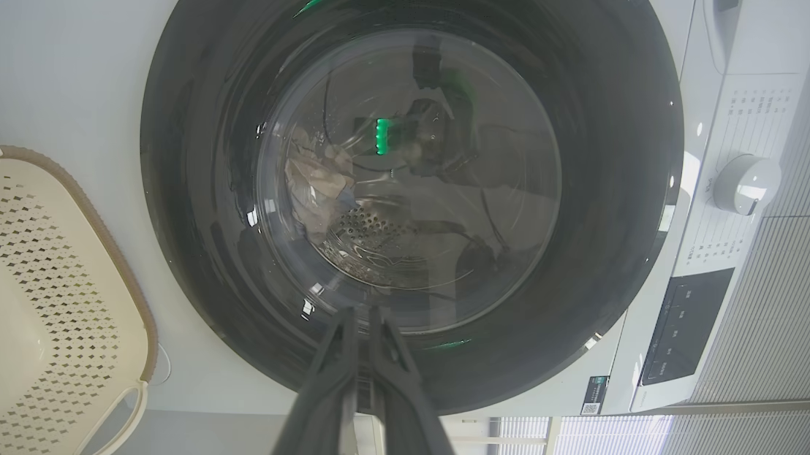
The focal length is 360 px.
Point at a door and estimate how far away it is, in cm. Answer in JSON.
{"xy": [198, 217], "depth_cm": 35.1}
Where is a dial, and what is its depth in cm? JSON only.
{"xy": [746, 184], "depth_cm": 32.2}
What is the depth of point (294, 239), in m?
0.423
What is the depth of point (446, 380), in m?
0.417
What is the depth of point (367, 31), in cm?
31.1
